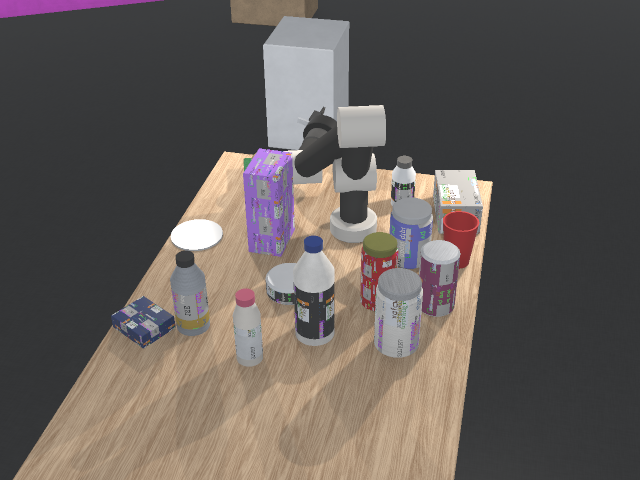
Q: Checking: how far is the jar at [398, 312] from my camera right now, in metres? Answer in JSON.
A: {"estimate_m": 1.31}
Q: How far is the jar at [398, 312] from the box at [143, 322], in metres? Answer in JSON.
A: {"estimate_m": 0.43}
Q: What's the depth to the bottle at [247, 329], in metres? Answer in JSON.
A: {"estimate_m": 1.32}
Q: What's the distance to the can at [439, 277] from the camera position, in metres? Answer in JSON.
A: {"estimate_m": 1.40}
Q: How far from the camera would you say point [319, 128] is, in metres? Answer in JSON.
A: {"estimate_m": 1.80}
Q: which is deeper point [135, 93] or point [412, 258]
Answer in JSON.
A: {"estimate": "point [135, 93]"}
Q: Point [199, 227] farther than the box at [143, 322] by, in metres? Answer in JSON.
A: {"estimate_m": 0.26}
